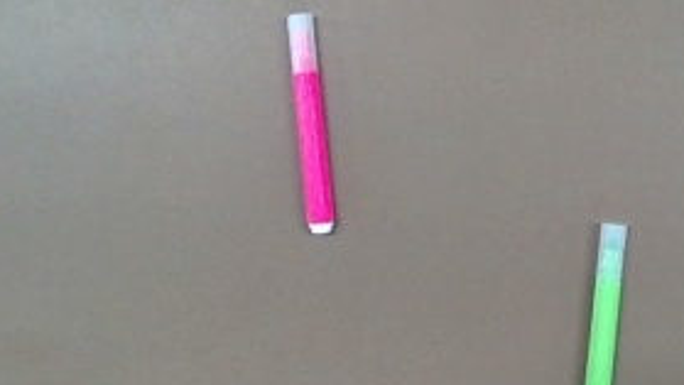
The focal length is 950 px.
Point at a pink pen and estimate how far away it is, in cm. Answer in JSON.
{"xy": [300, 23], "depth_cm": 57.0}
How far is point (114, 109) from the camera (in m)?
0.583
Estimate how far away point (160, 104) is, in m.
0.582
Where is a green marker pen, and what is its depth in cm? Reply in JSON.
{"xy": [611, 241], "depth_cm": 57.8}
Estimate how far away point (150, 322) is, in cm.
59.2
